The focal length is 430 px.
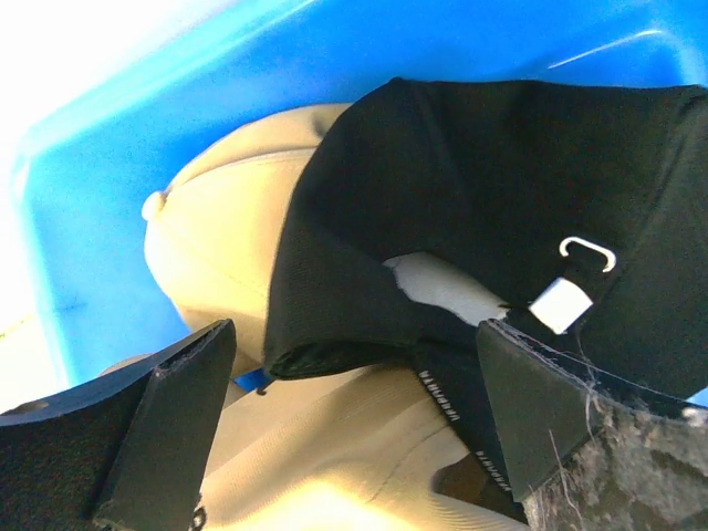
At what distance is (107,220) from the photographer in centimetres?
27.6

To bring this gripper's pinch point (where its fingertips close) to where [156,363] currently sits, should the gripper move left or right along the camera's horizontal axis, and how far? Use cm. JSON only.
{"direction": "left", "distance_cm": 4.5}

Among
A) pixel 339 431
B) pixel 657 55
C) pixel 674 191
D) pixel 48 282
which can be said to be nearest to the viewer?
pixel 339 431

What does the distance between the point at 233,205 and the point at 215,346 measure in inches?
4.14

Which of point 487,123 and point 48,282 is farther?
point 48,282

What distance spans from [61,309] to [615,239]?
0.981 ft

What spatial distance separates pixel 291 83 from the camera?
0.681 ft

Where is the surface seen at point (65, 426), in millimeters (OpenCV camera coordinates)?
(-43, 23, 63)

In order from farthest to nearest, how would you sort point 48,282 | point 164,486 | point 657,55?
1. point 48,282
2. point 657,55
3. point 164,486

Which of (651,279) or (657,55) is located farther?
(657,55)

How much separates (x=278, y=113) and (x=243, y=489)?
176 mm

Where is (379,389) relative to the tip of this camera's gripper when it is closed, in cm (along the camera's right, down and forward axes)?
(0.9, 2.6, 1.3)

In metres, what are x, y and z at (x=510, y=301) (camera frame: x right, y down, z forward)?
(0.072, 0.015, 0.204)

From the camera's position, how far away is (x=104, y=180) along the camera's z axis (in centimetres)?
25.7

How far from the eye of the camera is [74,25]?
193mm

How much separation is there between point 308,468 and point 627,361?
0.485 feet

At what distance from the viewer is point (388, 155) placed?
18.8 cm

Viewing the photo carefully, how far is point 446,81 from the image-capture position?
228 millimetres

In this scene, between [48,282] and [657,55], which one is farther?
[48,282]

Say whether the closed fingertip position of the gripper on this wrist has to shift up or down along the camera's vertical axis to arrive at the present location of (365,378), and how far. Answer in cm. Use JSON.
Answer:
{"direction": "down", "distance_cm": 2.4}

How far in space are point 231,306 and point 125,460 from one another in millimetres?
155

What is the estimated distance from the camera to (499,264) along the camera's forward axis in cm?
20.5

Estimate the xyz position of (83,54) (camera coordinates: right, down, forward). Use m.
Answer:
(-0.133, -0.105, 0.208)

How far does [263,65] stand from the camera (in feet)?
0.626

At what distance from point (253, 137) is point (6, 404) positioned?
530 millimetres

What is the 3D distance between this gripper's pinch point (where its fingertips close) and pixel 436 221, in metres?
0.072

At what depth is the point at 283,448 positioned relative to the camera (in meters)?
0.154
